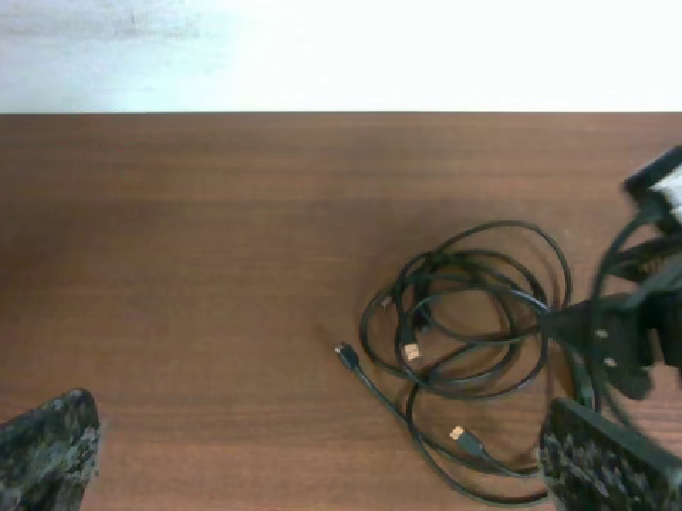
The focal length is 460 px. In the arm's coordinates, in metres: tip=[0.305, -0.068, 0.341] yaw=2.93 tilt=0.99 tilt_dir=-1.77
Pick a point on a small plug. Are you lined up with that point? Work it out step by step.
Small plug: at (468, 442)
Spot straight below the gripper: (334, 503)
Error right in the picture ≈ 0.121 m
Error up in the picture ≈ 0.050 m
Picture right, in the arm's axes = (cos(yaw), sin(yaw)) = (cos(2.93), sin(2.93)) = (-0.978, 0.210)
Picture up, in the arm's axes = (-sin(yaw), cos(yaw)) = (-0.210, -0.978)
Move = error right × picture right + error up × picture up = 0.121 × (-0.978, 0.210) + 0.050 × (-0.210, -0.978) = (-0.129, -0.023) m
Goal = tip + move = (0.305, -0.068) + (-0.129, -0.023) = (0.176, -0.091) m
Length of the move = √((-0.129)² + (-0.023)²) = 0.131 m
Lined up (within 0.02 m)? 0.131 ≥ 0.02, so no
